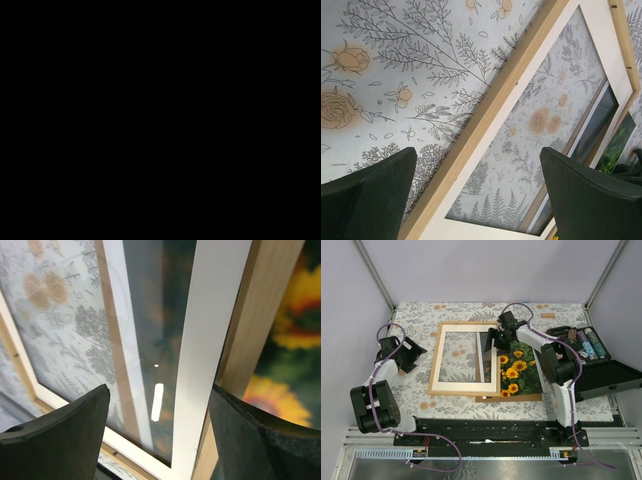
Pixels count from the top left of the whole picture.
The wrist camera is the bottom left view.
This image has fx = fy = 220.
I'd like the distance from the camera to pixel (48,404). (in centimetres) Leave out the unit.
39.2
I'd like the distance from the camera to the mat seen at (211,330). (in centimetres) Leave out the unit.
13.6
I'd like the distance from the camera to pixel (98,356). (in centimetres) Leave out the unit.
23.0
